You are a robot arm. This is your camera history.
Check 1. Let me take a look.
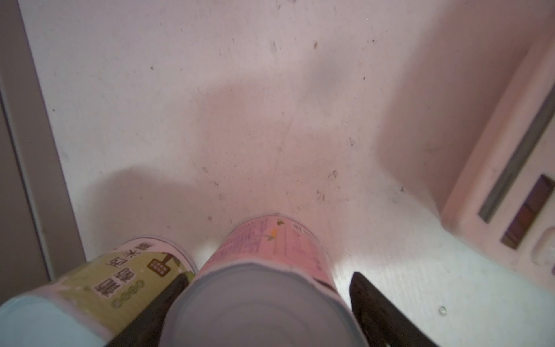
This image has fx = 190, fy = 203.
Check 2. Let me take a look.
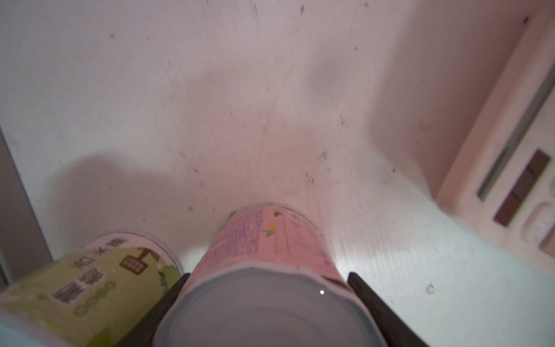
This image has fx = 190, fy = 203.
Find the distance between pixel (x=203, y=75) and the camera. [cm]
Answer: 11.0
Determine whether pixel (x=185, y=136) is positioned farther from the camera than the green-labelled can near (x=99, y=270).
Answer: yep
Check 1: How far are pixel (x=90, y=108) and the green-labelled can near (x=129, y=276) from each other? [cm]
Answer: 11.4
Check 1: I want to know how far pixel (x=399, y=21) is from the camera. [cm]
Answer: 11.2
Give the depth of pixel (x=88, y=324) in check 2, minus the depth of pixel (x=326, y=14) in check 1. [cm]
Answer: -4.7
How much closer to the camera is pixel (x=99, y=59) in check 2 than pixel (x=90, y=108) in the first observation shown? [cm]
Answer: 2.5
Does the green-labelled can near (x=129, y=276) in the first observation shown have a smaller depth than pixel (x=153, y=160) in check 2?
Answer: yep
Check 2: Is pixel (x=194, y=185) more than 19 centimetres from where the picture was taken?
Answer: nope
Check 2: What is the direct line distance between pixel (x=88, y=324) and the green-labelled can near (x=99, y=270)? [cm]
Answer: 2.3
